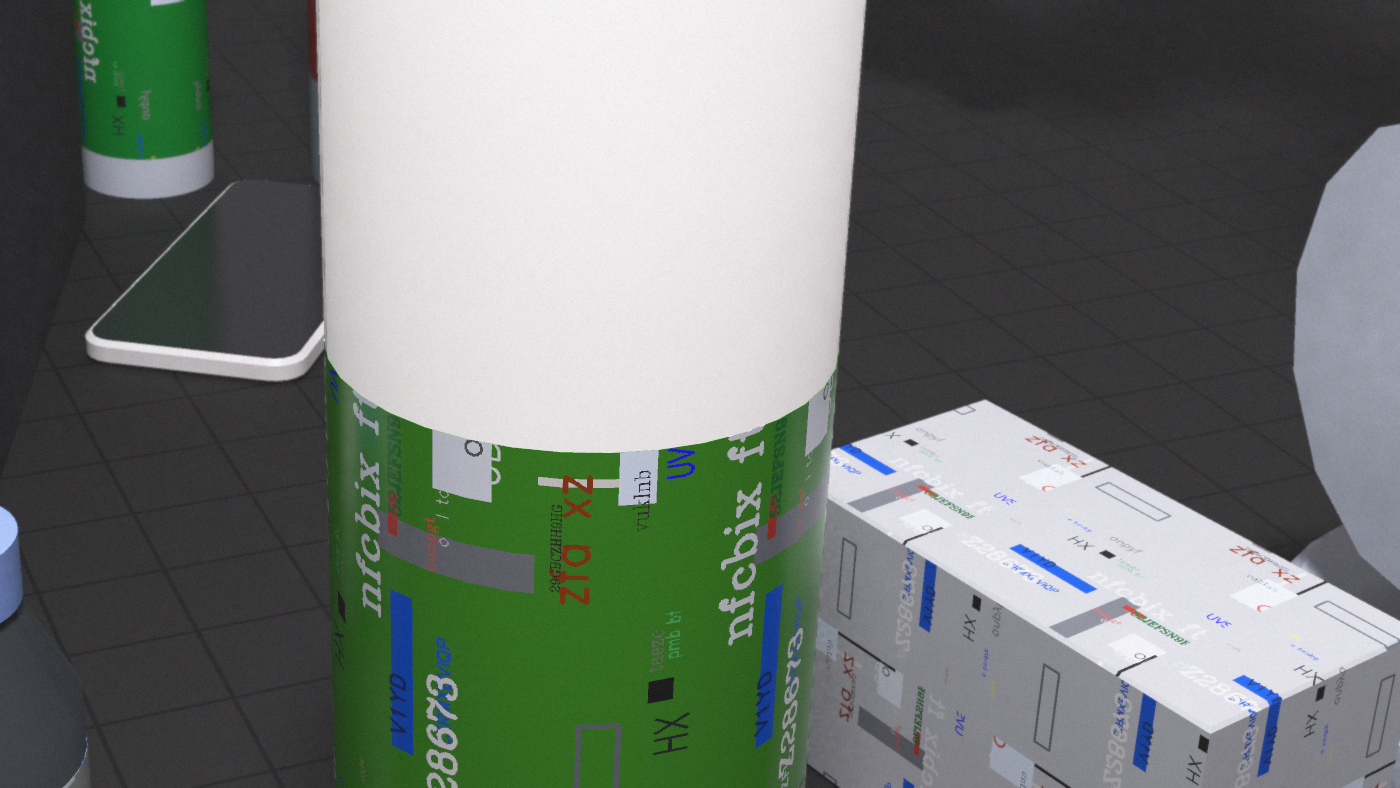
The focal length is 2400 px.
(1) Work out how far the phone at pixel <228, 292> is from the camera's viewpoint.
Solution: 784 mm
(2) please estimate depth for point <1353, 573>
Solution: 596 mm
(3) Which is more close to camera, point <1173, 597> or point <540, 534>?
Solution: point <540, 534>
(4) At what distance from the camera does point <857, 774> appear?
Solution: 556 mm
